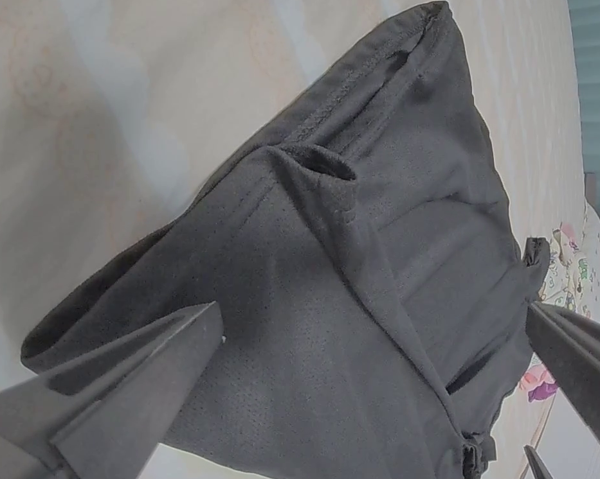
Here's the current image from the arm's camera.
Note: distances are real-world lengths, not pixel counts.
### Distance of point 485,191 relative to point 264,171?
8.1 inches

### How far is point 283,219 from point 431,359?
7.5 inches

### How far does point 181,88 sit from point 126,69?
0.8 inches

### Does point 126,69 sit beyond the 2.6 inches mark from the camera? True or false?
true

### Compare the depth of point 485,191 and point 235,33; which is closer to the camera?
point 235,33

